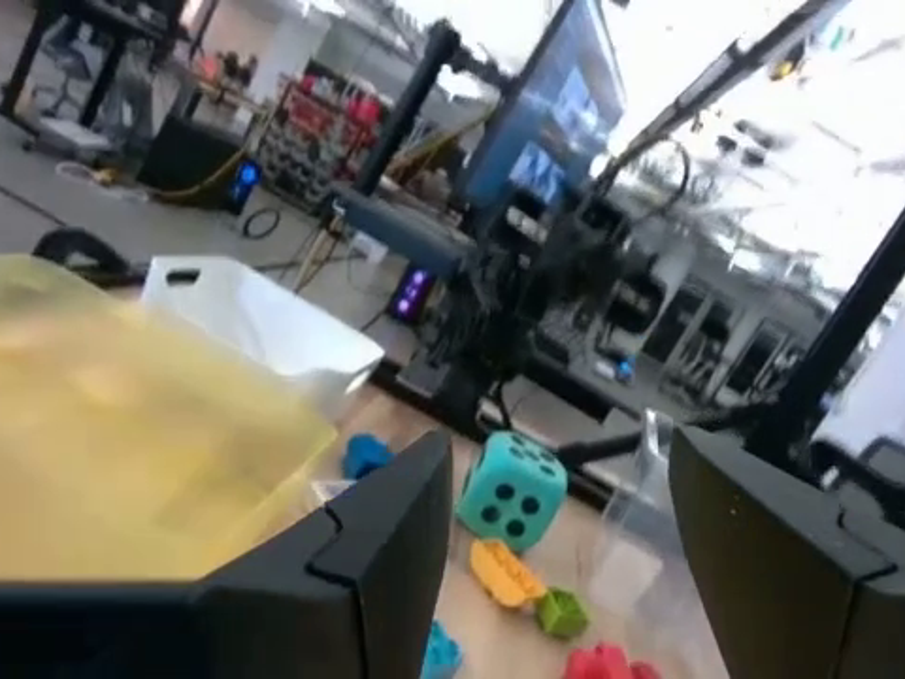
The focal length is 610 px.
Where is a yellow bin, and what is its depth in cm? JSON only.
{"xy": [112, 451], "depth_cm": 39.7}
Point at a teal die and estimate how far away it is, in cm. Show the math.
Position in the image: (513, 493)
Edges: (469, 470), (555, 513)
Size in pixels = √((555 - 469)² + (513 - 470)²) = 96 px
Physical size ≈ 8.6 cm
Distance = focal length · physical size / size in pixels = 610 · 8.6 / 96 = 54.6 cm
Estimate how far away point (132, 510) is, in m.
0.361
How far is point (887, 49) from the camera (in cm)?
369.7
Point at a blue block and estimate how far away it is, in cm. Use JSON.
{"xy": [370, 449], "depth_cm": 53.1}
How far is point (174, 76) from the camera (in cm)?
431.8
